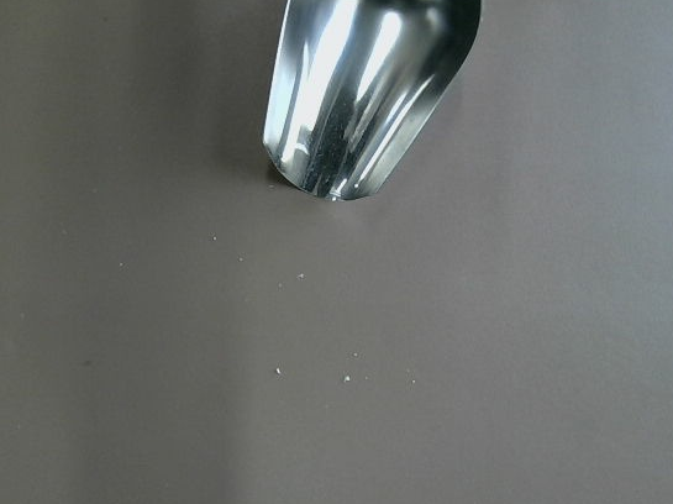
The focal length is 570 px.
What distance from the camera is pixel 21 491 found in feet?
1.048

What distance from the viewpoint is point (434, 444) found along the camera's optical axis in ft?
1.086

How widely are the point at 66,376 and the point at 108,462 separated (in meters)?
0.055

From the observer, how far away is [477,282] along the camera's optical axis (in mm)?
334

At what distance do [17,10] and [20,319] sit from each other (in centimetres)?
17.5

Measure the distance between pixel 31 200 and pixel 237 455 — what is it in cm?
18.6

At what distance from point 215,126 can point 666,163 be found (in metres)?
0.267

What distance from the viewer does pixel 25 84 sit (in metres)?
0.323

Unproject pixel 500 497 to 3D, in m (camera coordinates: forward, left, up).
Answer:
(0.332, -0.096, -0.144)

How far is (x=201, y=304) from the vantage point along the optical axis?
326mm

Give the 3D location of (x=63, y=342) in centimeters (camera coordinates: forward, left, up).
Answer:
(32.2, 15.5, -5.1)

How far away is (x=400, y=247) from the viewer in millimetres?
332

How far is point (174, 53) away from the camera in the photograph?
32.8 centimetres

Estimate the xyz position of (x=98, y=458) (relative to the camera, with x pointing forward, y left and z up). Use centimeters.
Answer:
(32.1, 13.5, -11.8)

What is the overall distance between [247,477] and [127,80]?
237mm

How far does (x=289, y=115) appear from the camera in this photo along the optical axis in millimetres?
308

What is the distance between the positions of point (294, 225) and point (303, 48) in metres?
0.096

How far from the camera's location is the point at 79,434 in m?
0.321

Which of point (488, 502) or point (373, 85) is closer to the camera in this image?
point (373, 85)

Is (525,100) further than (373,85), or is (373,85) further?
(525,100)
